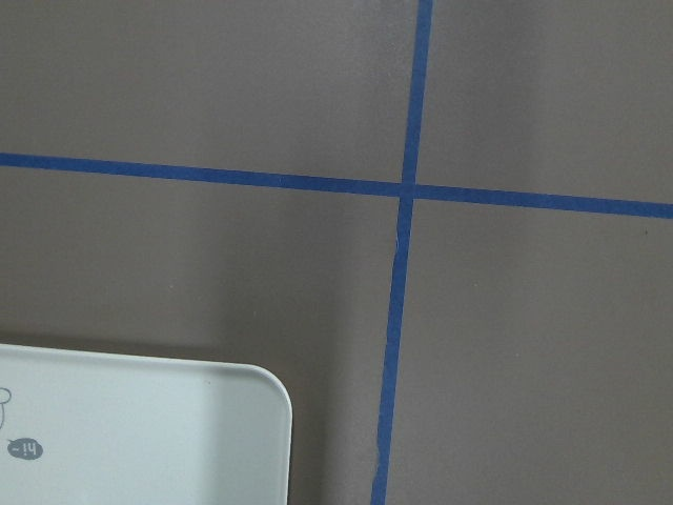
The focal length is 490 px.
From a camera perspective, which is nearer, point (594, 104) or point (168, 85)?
point (594, 104)

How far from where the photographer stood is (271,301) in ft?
1.17

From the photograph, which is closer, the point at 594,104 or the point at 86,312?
the point at 594,104

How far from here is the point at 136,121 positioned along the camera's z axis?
0.37 meters

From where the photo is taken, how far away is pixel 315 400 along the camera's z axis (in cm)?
35.2

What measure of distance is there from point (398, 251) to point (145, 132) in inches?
8.25

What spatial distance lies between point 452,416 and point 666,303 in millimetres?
166

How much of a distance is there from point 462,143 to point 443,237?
6.8cm

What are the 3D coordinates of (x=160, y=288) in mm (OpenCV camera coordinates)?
(-132, 28, 363)

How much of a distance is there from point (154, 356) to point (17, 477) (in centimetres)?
14.2

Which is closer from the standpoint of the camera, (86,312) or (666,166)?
(666,166)

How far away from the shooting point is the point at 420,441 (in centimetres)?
34.5

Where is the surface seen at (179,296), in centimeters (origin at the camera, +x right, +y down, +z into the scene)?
(-11.7, 3.4, 36.2)

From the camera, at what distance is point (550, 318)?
340 millimetres

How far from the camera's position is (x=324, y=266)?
0.35 meters

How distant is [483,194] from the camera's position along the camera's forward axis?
345 millimetres

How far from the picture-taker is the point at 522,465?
1.114 ft

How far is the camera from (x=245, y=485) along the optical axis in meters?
0.35

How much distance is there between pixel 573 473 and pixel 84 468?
0.35 metres

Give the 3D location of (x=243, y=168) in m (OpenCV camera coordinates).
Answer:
(-0.069, -0.061, 0.359)

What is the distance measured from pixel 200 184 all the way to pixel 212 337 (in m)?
0.11
